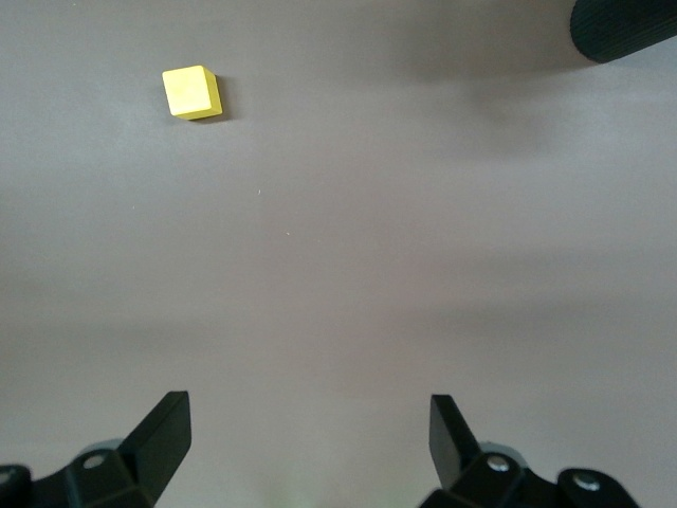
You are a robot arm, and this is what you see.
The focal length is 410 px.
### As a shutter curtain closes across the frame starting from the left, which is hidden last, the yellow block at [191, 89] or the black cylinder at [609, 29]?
the black cylinder

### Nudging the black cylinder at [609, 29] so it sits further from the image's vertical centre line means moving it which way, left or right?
right

